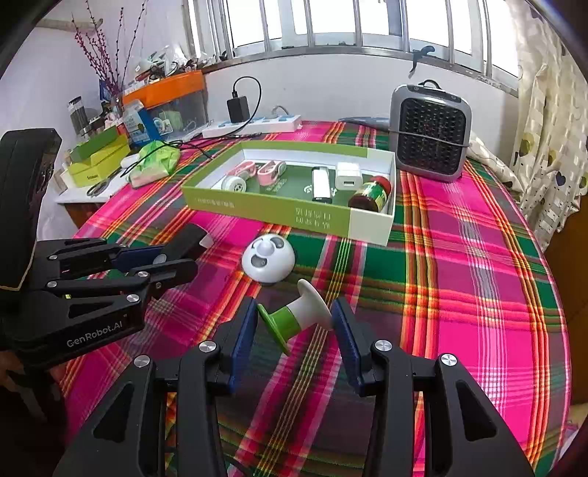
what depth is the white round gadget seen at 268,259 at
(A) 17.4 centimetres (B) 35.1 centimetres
A
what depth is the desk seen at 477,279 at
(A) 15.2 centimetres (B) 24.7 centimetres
A
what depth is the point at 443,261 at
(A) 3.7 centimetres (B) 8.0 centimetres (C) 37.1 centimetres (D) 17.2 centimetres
D
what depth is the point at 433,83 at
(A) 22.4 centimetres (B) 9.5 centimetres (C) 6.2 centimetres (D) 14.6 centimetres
A
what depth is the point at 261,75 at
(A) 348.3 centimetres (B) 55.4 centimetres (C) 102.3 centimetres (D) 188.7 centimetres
B
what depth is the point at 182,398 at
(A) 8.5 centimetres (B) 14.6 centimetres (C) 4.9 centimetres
C
